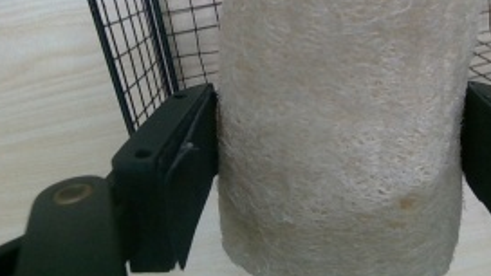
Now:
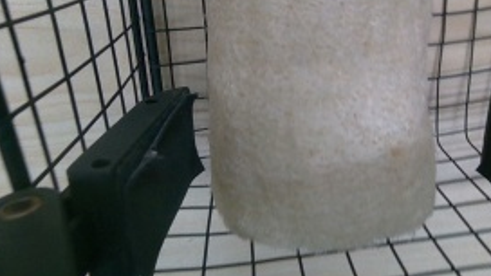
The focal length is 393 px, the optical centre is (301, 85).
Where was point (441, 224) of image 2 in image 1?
hidden
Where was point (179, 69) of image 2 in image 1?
[179, 38]
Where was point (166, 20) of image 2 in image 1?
[167, 8]
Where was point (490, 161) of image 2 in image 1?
on the gripper
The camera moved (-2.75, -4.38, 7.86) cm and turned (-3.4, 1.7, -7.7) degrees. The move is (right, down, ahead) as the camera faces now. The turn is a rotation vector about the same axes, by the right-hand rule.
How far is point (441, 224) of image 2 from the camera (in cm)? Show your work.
Match in image 1: hidden, so can't triangulate
Depth ~ 18.9 cm
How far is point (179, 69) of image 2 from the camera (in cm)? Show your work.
Match in image 1: (179, 38)
Lens distortion: small
Corrected for the turn = (179, 38) rotated by (3.4, -1.7, 7.7) degrees = (174, -3)
Disparity in y = -3 - 69 = -72 px
Pixels from centre = -3 - 85 = -88 px
Depth = (focal length * move down - pixels from centre * move ahead) / disparity = (393 * (-4.38) - (-88) * 7.86) / (-72) = (-1721.34 - (-691.68)) / (-72) = -1029.66 / (-72) = 14.3 cm
